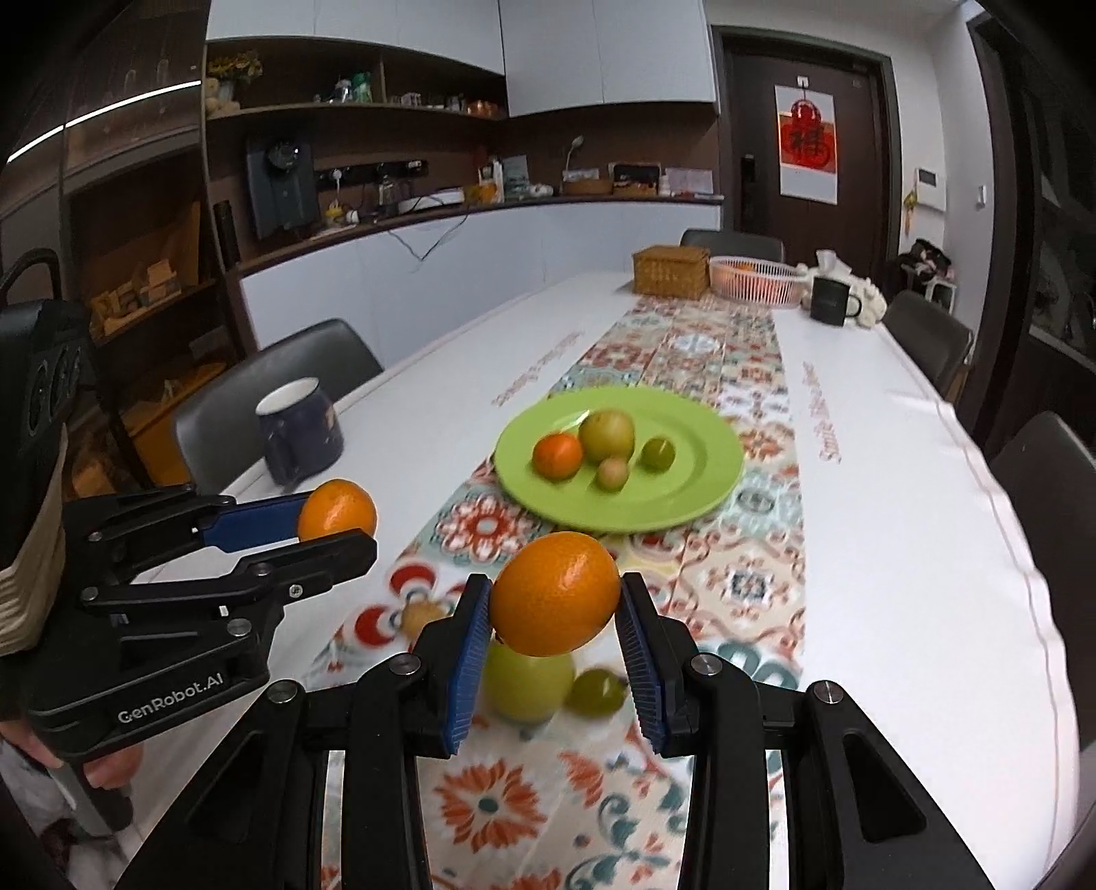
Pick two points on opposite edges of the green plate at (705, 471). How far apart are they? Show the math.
Actual size ≈ 21.5 cm
Edge pixels: (494, 459), (743, 459)
Apparent size = 743 - 494 = 249 px
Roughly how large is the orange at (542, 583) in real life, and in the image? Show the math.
Actual size ≈ 3.0 cm
Edge pixels: (514, 556), (594, 635)
Apparent size = sqrt((594 - 514)^2 + (635 - 556)^2) = 112 px
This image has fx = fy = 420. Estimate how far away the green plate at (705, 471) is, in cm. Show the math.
Distance = focal length * actual size / apparent size = 420 * 21.5 / 249 = 36.3 cm
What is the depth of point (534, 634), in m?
0.101
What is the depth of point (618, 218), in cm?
172.9
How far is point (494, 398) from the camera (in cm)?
50.9
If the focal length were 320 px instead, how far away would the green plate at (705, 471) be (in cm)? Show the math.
Distance = focal length * actual size / apparent size = 320 * 21.5 / 249 = 27.6 cm
